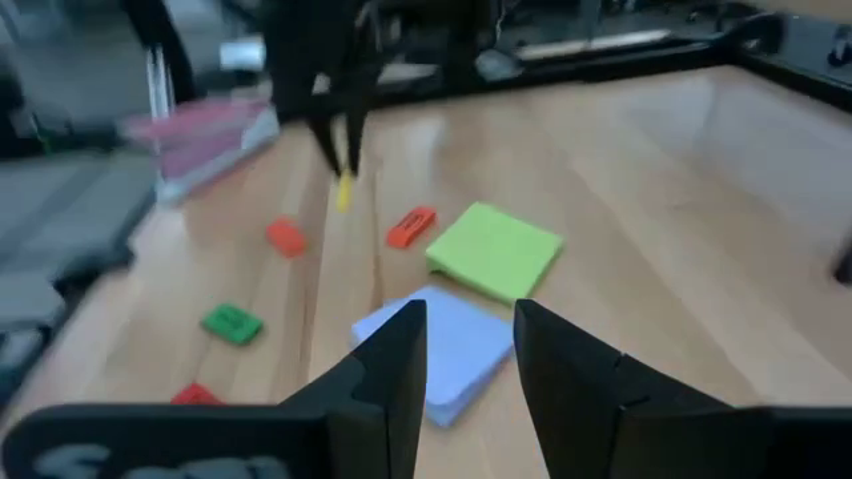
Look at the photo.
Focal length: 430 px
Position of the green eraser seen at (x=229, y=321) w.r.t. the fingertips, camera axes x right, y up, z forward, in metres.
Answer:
(-0.143, -0.035, 0.178)
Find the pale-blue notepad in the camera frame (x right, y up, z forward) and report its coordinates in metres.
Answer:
(0.025, -0.055, 0.255)
